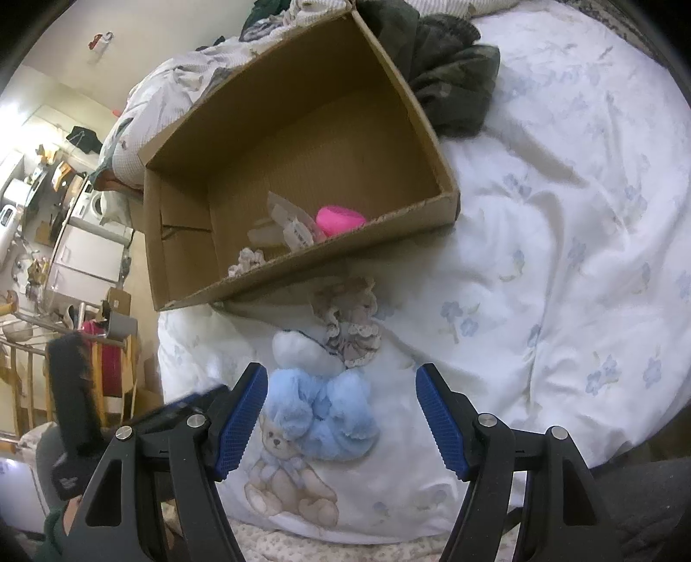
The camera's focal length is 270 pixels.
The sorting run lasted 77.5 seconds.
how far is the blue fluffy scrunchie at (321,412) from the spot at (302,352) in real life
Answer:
46mm.
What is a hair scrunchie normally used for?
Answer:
It is used to tie hair back or hold it in a ponytail.
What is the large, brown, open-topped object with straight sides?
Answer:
It is a cardboard box.
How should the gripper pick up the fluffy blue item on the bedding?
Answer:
It should close gently around the soft blue item and lift it without catching the sheet underneath.
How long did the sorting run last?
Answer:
77.5 seconds
